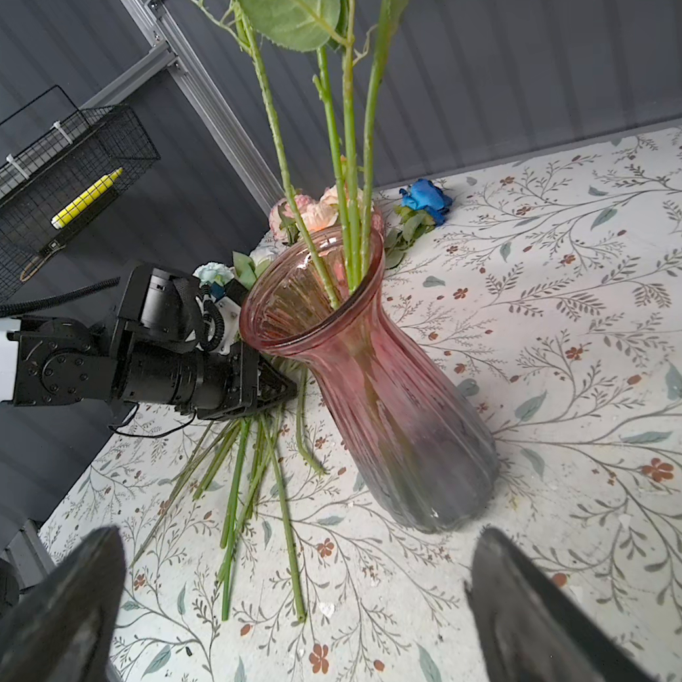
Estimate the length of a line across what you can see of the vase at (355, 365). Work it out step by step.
Physical size ≈ 22.0 cm
Opposite edges: (293, 246), (442, 530)
Size in pixels = √((442 - 293)² + (530 - 246)²) = 321 px
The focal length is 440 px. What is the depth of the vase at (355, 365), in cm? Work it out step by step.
Depth = focal length × physical size / size in pixels = 440 × 22.0 / 321 = 30.2 cm
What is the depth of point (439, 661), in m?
0.284
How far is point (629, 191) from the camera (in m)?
0.458
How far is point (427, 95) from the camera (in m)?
0.662
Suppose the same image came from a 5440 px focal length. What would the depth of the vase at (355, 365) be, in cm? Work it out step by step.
Depth = focal length × physical size / size in pixels = 5440 × 22.0 / 321 = 372.8 cm
